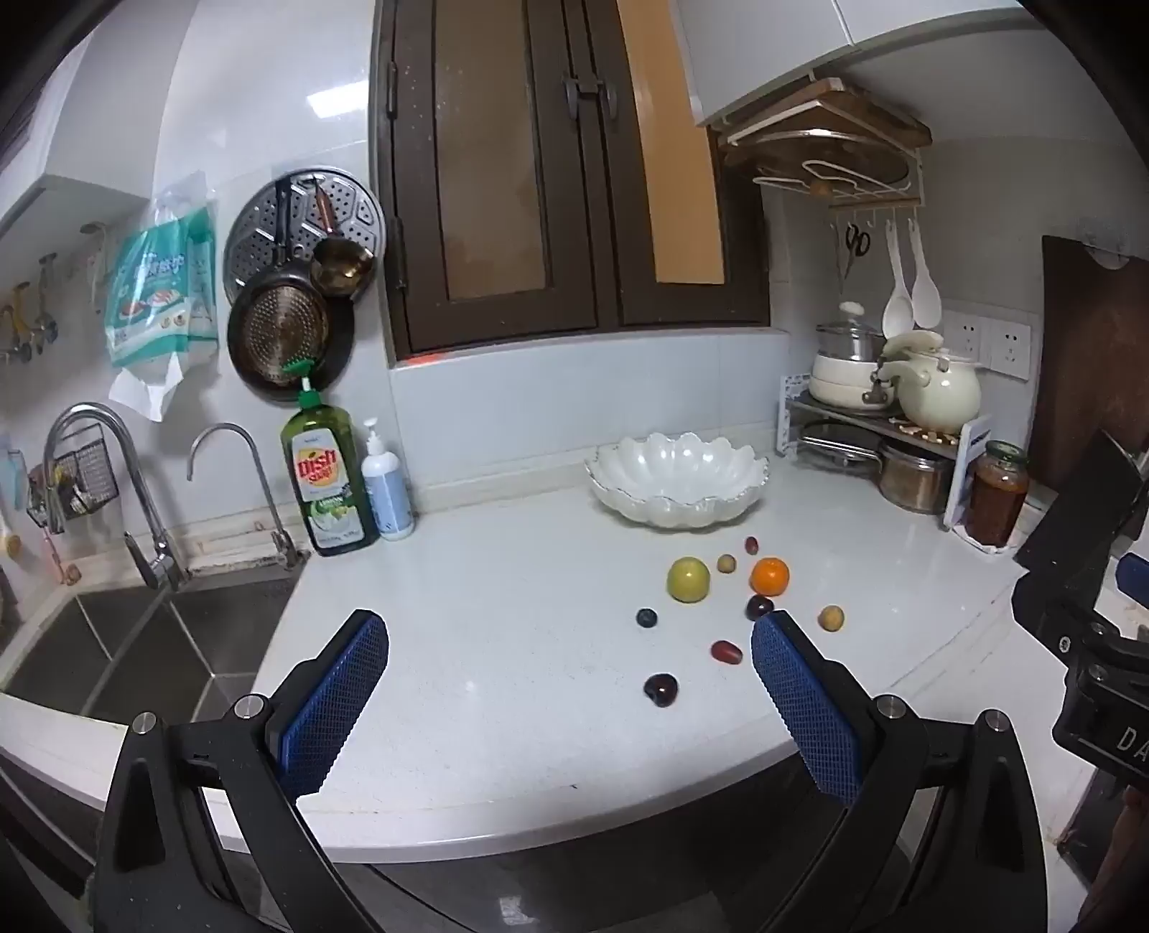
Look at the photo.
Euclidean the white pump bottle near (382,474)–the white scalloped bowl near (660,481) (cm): 45.6
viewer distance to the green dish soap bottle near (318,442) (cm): 55.3
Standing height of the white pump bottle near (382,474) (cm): 15.0
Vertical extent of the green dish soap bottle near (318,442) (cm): 21.5
